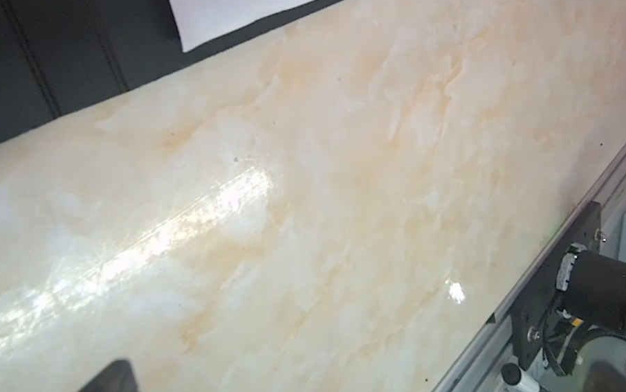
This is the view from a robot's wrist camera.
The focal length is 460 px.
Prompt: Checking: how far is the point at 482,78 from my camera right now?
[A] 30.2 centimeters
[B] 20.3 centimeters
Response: A

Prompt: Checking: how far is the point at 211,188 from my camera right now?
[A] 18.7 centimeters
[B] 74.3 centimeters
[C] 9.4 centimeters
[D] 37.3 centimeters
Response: A

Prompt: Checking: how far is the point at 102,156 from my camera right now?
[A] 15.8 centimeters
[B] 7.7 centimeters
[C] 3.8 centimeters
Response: A

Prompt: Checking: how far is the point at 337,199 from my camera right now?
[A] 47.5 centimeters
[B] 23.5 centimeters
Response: B

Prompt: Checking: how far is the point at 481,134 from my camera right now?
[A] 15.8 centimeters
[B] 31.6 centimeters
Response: B

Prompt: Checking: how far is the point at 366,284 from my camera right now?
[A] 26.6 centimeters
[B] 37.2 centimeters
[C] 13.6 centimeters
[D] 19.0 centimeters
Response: A

